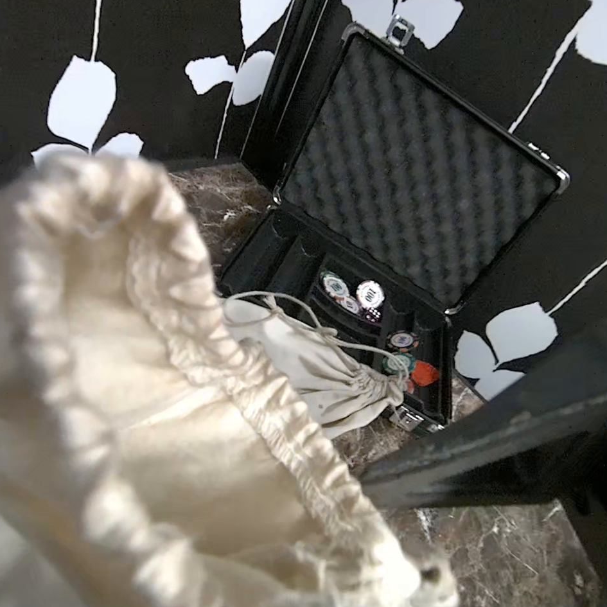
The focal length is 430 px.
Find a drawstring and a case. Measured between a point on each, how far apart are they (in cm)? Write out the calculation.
Drawstring: pixel (399, 363), depth ≈ 52.6 cm
Case: pixel (412, 192), depth ≈ 55.6 cm
Difference across the image ≈ 20.8 cm
Depth difference = 55.6 − 52.6 = 3.0 cm
Straight-line distance = √(difference across the image² + depth difference²) = √(20.8² + 3.0²) = 21.0 cm
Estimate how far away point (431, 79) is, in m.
0.484
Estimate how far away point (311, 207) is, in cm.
59.6
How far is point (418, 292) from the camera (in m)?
0.618
